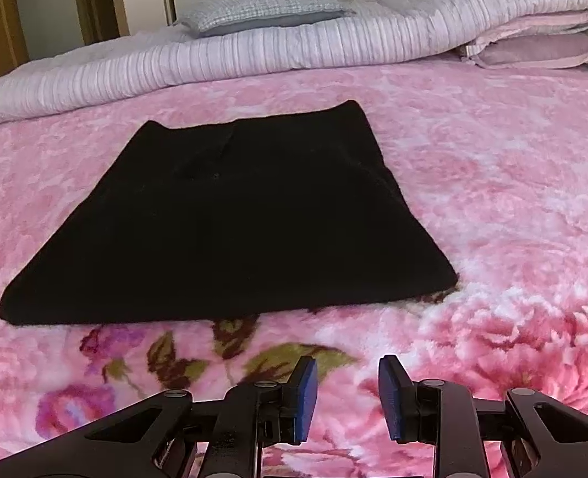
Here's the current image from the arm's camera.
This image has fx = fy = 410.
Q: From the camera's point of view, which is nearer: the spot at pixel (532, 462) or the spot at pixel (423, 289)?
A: The spot at pixel (532, 462).
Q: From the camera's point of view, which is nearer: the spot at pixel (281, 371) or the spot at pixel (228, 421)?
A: The spot at pixel (228, 421).
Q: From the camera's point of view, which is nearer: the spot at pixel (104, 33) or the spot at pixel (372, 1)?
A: The spot at pixel (372, 1).
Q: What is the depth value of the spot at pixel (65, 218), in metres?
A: 0.496 m.
